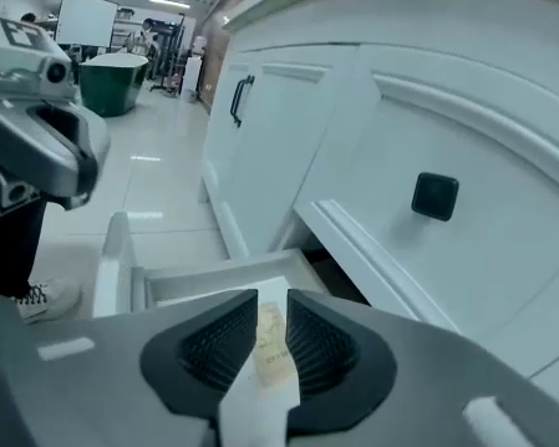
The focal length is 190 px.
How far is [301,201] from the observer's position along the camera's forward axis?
243 mm

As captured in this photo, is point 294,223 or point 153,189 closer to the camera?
point 294,223

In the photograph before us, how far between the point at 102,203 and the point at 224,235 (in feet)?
2.032

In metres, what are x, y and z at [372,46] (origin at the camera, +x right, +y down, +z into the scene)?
(0.095, -0.169, 0.126)

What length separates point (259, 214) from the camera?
1.145 feet

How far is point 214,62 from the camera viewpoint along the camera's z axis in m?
2.269

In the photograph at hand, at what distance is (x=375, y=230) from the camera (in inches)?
6.32

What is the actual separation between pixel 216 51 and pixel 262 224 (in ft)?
11.478

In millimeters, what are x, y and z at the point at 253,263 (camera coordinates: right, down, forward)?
(-37, 57, 265)

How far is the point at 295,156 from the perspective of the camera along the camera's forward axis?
24.7 cm

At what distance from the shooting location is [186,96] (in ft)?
9.687

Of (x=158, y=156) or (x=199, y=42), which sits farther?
(x=199, y=42)

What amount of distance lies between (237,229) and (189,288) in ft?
0.766

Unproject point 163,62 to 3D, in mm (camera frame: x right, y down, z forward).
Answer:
(-2423, -3311, 2658)

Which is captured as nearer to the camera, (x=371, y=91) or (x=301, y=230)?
(x=371, y=91)

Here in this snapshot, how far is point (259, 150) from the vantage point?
334mm

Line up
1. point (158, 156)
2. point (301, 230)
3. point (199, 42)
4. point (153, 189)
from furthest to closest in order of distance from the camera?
point (199, 42), point (158, 156), point (153, 189), point (301, 230)

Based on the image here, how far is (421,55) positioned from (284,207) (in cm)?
23.9

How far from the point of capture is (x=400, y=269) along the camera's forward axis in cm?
14.2

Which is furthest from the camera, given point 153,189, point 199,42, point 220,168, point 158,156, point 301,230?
point 199,42

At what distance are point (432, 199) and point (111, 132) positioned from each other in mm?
1859

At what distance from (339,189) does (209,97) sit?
3.275 m

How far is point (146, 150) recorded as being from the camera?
1035mm
